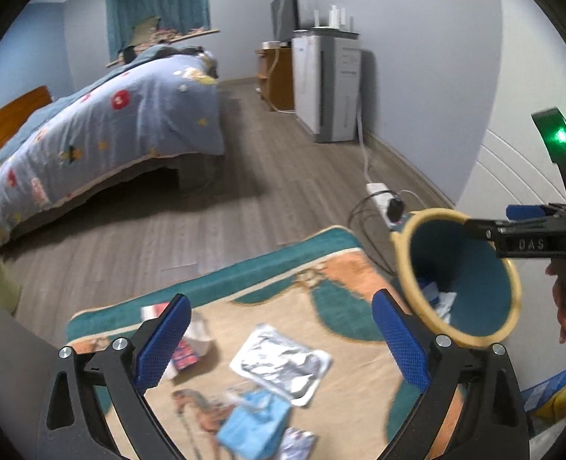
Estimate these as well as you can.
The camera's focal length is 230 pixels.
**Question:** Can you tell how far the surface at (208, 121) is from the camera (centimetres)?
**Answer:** Depth: 65.8 centimetres.

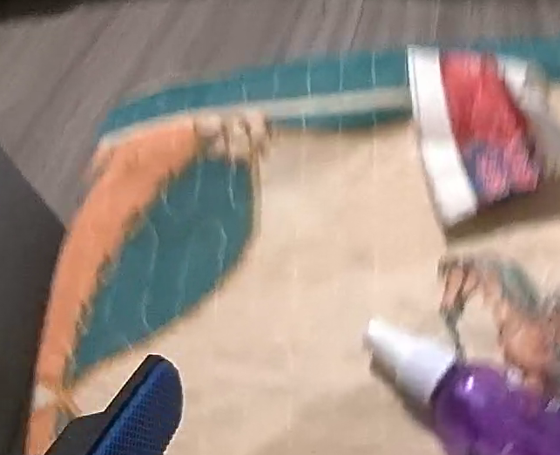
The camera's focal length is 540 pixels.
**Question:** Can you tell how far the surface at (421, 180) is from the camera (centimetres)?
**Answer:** Depth: 26.1 centimetres.

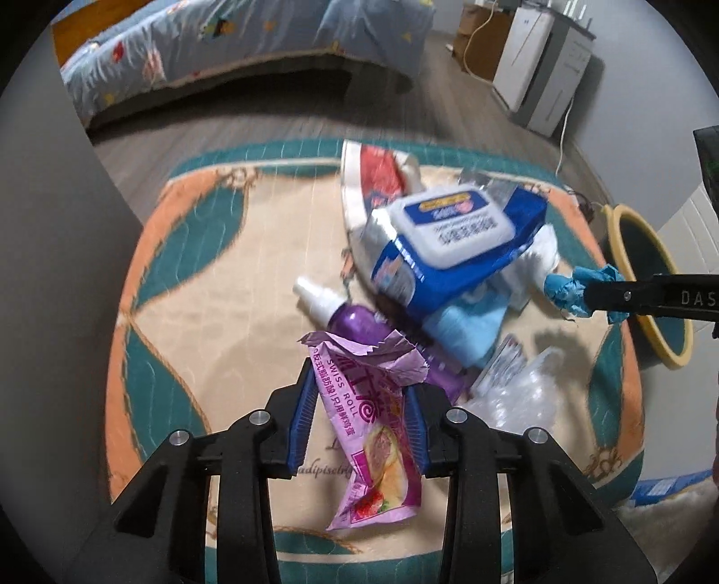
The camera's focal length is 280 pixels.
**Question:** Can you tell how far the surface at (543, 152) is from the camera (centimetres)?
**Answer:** Depth: 79.0 centimetres.

